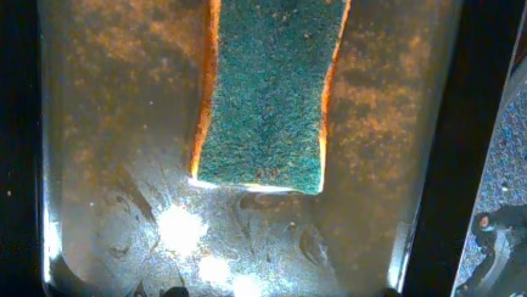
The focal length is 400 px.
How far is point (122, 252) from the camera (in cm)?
18.7
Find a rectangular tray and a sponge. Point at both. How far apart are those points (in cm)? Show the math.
Rectangular tray: pixel (6, 192), depth ≈ 15.4 cm
Sponge: pixel (274, 71), depth ≈ 14.8 cm
Difference in the image plane ≈ 11.5 cm
Depth difference = 15.4 − 14.8 = 0.6 cm
Distance = √(difference in the image plane² + depth difference²) = √(11.5² + 0.6²) = 11.5 cm
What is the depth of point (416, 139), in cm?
18.7
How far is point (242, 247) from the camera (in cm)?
19.2
